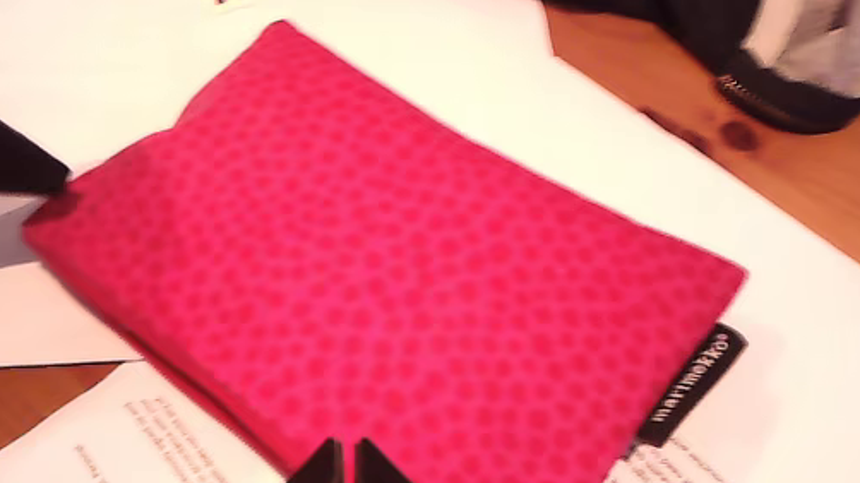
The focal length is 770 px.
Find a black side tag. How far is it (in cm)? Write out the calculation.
Location: (725, 343)
Endpoints: (645, 443), (735, 330)
Apparent span = √((735 - 645)² + (443 - 330)²) = 144 px
True span ≈ 4.6 cm
Depth = focal length · true span / apparent span = 770 · 4.6 / 144 = 24.6 cm
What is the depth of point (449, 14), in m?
0.350
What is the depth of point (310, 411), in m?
0.233
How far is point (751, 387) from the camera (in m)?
0.259
